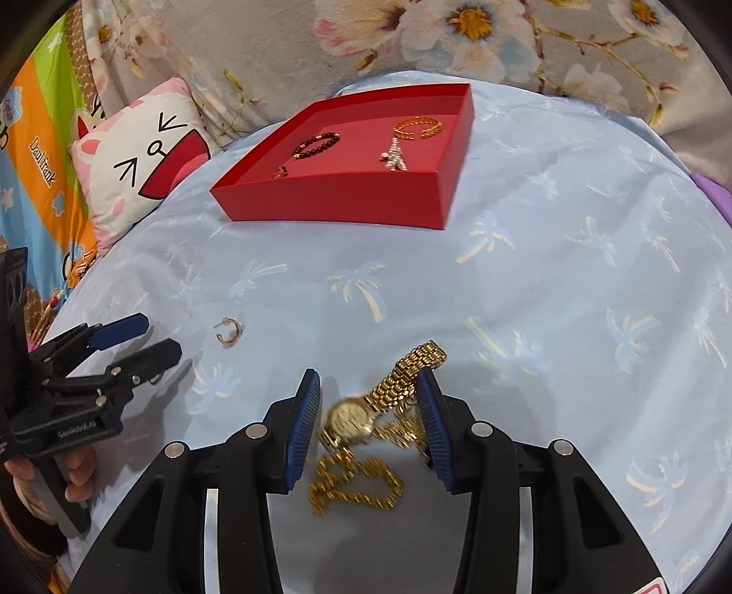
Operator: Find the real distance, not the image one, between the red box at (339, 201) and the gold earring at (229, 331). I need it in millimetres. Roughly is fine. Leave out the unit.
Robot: 125
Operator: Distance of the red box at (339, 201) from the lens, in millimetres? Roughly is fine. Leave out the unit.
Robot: 206
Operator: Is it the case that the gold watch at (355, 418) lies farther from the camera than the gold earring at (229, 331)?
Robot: No.
